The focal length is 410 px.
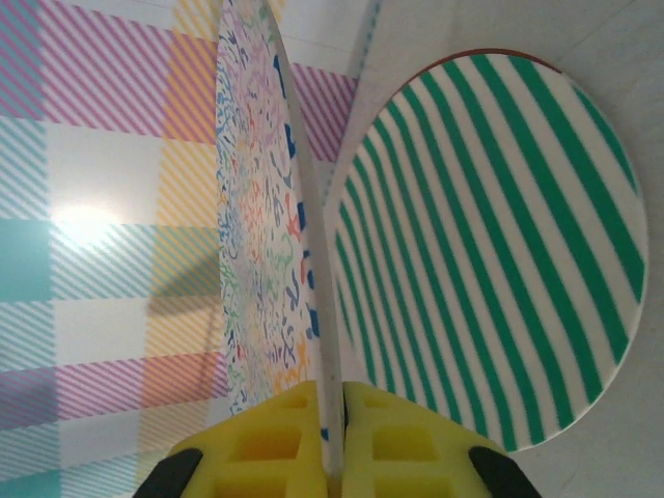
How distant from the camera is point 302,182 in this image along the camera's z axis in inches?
2.83

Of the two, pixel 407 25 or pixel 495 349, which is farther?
pixel 407 25

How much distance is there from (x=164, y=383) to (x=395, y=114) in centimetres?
41.8

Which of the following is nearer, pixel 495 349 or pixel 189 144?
pixel 495 349

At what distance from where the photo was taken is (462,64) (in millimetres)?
269

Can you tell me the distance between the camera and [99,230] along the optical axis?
14.93 inches

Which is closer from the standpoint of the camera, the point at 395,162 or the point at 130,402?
the point at 395,162

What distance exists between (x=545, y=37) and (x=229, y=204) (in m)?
0.20

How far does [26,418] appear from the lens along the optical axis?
0.45 m

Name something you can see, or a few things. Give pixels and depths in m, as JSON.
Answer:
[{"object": "green-striped plate", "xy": [498, 239], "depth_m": 0.243}]

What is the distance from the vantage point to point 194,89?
0.35 m

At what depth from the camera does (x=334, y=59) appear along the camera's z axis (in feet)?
1.27

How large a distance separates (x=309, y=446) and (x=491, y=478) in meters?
0.03

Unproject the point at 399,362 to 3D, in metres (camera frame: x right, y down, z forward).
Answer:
(0.057, 0.088, 0.320)

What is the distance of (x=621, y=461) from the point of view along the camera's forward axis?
187mm

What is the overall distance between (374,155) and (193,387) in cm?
38.1

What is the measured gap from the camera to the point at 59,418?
0.47m

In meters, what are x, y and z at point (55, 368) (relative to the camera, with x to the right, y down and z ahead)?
(-0.292, 0.127, 0.434)
